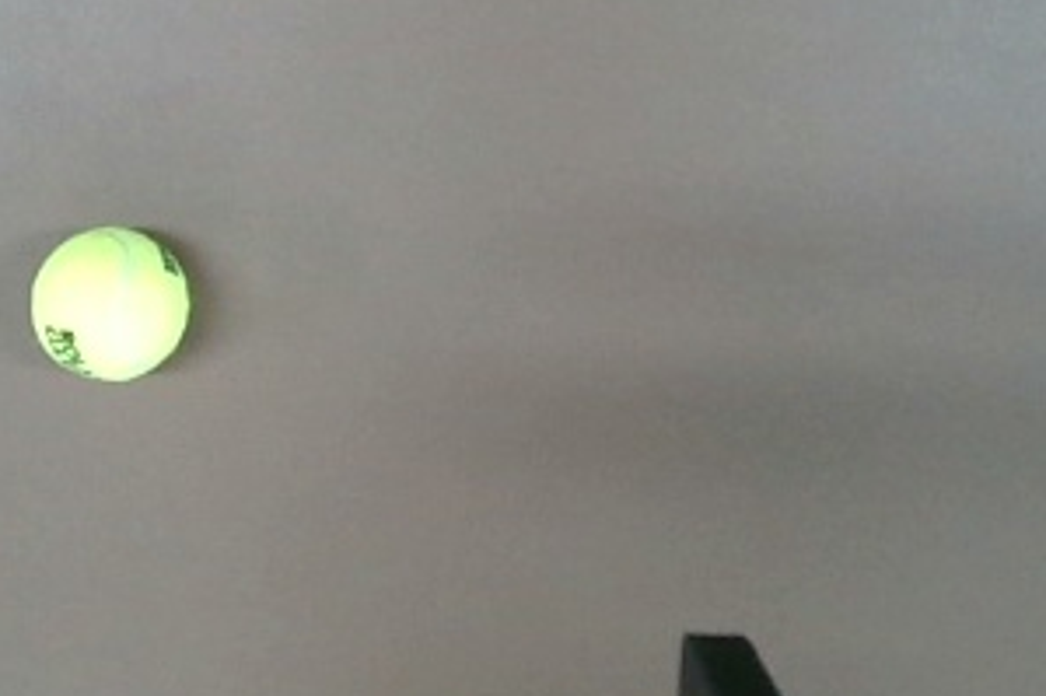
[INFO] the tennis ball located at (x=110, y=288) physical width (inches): 2.6
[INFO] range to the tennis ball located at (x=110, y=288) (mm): 583
